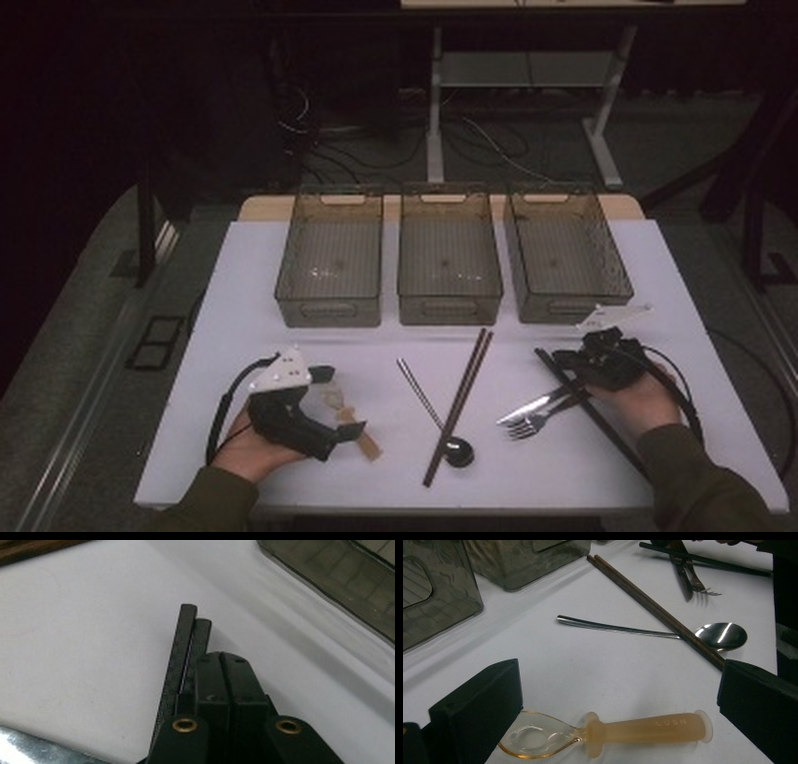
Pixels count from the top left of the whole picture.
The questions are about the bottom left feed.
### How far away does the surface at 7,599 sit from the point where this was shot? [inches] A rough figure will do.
Its depth is about 5 in.

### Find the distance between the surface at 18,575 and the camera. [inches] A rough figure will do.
It's about 6 in away.

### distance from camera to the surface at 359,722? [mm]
Depth: 118 mm.

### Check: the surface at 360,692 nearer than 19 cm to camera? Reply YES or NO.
YES

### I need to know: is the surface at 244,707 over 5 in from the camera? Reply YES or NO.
NO

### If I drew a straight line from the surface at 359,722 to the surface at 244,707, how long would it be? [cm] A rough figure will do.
About 7 cm, straight-line.

